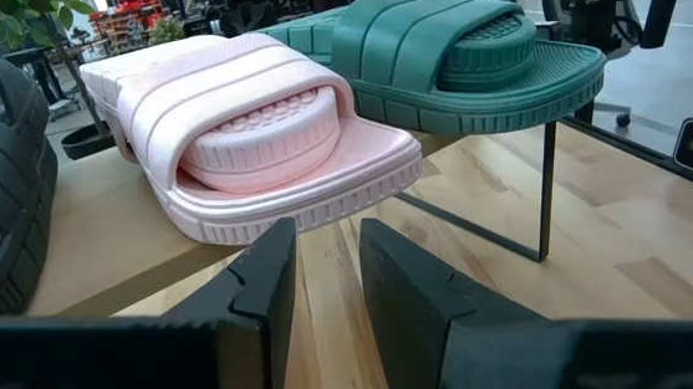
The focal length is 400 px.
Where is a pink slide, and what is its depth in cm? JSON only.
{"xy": [269, 146], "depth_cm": 14.7}
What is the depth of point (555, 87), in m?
0.178
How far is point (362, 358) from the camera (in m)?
0.278
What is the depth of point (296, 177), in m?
0.155
